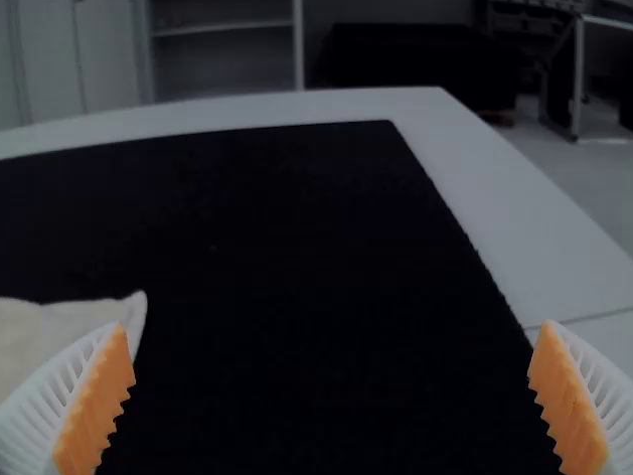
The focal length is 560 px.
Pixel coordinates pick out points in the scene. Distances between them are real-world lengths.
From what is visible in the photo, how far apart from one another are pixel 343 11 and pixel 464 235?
3.66 meters

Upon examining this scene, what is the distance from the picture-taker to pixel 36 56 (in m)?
3.22

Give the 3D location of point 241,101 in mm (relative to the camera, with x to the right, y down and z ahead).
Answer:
(-149, -269, 1061)

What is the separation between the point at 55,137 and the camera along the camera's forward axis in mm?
948

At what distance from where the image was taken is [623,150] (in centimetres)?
289.0

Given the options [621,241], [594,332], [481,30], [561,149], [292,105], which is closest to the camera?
[594,332]

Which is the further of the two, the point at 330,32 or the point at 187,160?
the point at 330,32

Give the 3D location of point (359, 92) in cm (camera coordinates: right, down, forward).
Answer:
(8.7, -29.5, 109.7)

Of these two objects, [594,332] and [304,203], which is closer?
[594,332]

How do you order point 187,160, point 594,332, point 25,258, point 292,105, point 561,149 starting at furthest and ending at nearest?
point 561,149
point 292,105
point 187,160
point 25,258
point 594,332

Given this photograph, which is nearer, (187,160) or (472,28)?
(187,160)

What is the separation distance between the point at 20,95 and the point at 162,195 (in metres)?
3.44

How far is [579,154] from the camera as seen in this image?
9.174 ft

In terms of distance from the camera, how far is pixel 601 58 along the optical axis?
10.392 feet

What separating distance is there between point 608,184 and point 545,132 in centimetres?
78.1

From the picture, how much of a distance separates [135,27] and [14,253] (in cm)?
305.8

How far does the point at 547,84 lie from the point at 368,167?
2.92 metres

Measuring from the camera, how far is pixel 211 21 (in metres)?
3.63

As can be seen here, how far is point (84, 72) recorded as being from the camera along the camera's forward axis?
332.8cm

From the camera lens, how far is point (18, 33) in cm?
310.0

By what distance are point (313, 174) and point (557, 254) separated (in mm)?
311

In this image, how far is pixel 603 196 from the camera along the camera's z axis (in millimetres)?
2306

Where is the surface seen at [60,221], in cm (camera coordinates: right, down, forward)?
(-30.5, -2.0, 59.9)
